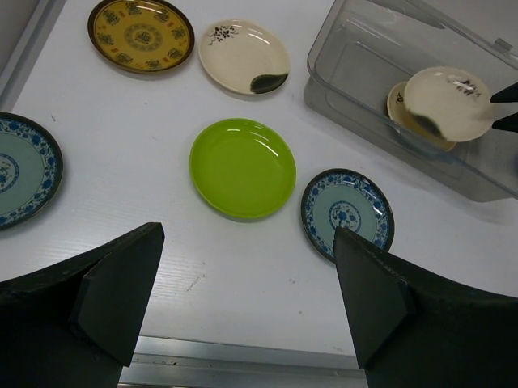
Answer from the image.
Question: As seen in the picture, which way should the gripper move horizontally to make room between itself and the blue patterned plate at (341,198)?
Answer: left

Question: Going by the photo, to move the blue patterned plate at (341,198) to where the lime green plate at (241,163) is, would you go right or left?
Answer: left

